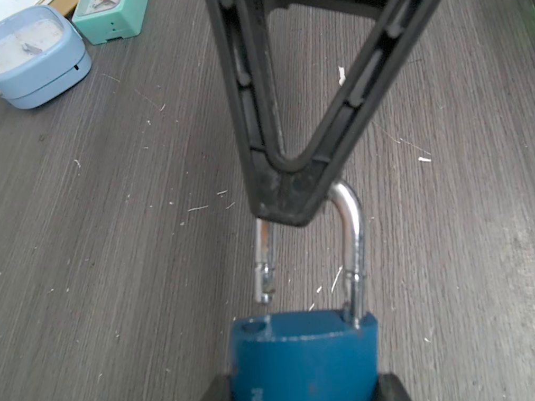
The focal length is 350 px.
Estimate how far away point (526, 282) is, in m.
0.206
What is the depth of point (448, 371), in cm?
19.6
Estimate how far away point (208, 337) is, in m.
0.231
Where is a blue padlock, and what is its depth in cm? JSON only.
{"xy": [305, 356], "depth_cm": 8.4}
